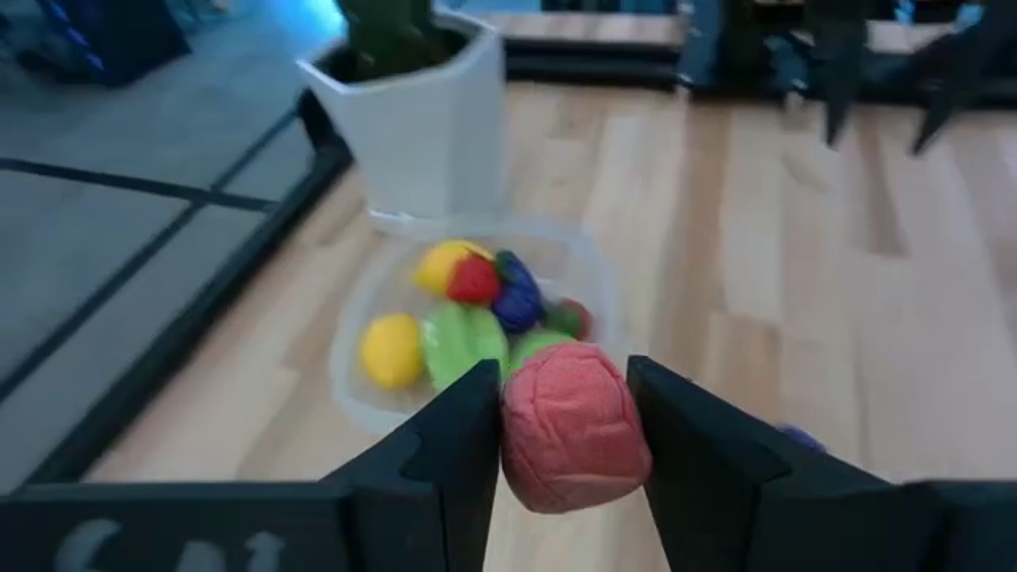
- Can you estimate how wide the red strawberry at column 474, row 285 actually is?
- 3.1 cm
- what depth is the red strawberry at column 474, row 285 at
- 32.4 cm
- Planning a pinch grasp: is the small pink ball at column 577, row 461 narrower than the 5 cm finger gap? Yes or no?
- yes
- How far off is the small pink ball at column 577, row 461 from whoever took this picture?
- 8.4 cm
